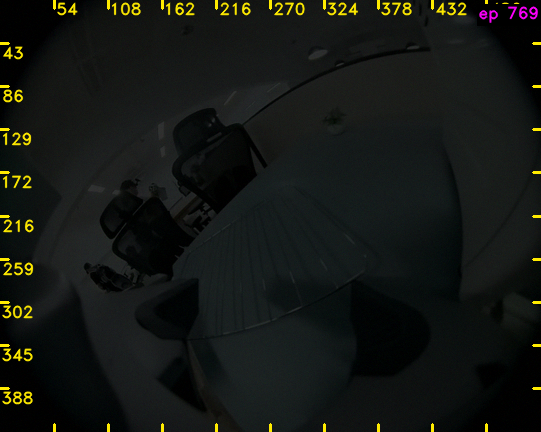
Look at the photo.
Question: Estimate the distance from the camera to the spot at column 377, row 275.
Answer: 7.9 centimeters.

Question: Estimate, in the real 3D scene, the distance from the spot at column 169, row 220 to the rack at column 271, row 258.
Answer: 98.5 centimeters.

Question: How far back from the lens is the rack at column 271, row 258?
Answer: 15.3 centimeters.

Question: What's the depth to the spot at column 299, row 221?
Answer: 17.4 centimeters.

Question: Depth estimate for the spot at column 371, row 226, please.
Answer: 11.0 centimeters.

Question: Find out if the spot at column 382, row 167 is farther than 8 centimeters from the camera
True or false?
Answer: True.

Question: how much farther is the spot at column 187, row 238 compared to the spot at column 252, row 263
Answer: 67.8 centimeters.

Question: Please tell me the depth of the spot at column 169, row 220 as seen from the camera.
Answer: 78.7 centimeters.

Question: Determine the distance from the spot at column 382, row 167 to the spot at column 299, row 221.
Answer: 16.3 centimeters.

